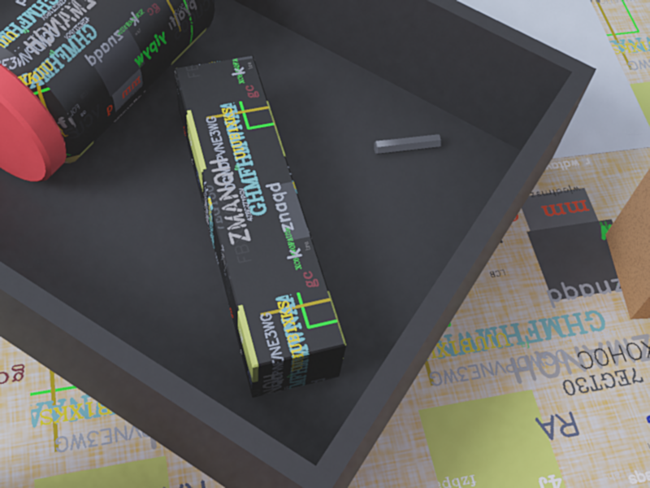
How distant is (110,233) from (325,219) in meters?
0.11

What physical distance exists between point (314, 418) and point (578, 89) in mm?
207

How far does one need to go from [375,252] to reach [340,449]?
151 mm

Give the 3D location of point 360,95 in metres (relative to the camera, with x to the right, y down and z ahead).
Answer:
(0.021, -0.087, 0.523)

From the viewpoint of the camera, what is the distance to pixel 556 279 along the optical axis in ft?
1.55

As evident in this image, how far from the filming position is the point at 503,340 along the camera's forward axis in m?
0.45

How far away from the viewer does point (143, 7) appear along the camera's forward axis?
1.477 ft

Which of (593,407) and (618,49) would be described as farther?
(618,49)

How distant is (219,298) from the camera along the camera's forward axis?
0.45 metres

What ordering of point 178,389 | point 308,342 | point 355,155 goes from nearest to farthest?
point 178,389 → point 308,342 → point 355,155

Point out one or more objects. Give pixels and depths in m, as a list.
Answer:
- box (257, 228): 0.426 m

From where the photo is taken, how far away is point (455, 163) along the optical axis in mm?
502

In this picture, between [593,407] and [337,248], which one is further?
[337,248]

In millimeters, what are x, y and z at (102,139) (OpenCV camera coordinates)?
(-123, -58, 493)

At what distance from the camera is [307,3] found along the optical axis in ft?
1.70

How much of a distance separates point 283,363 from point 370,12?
0.21 m

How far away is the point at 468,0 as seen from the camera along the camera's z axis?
1.884 ft

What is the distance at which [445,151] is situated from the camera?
0.51 m
